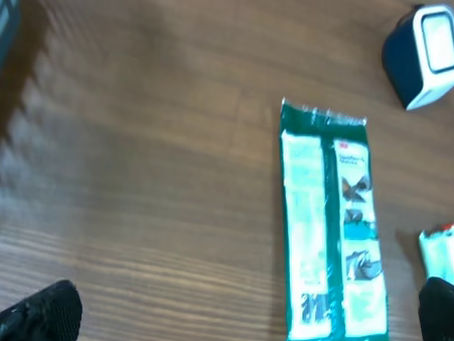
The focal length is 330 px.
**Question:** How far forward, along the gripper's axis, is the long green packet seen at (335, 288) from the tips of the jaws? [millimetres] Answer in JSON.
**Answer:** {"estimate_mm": 208}

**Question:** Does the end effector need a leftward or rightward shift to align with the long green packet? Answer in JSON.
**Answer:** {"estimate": "right"}

